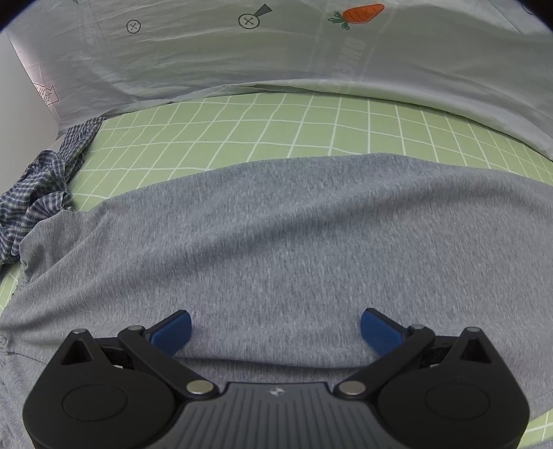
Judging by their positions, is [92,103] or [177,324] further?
[92,103]

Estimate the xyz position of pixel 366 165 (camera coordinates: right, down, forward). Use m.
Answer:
(0.079, -0.074, 0.205)

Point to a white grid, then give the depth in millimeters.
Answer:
[263,138], 255 millimeters

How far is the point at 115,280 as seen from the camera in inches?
6.56

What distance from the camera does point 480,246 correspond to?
162mm

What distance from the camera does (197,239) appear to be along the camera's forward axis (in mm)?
176

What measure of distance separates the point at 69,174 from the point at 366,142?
39.5cm

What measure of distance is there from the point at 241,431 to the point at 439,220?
0.206 metres

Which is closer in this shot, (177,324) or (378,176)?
(177,324)

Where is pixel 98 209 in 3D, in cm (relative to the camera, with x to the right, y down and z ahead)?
(-18.3, -4.3, 21.8)

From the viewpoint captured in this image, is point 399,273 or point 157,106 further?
point 157,106

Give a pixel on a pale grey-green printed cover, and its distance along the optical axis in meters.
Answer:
(277, 59), 0.283 meters

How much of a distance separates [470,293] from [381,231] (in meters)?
0.085

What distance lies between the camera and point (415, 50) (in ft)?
0.720

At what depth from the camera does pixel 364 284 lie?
0.161 metres

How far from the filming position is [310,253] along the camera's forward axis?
179mm

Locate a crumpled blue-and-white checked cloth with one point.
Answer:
(38, 193)

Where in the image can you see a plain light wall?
[21,114]

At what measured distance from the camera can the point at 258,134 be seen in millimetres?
259

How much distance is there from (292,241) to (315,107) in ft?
0.663

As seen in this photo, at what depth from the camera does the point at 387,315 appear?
5.86 inches
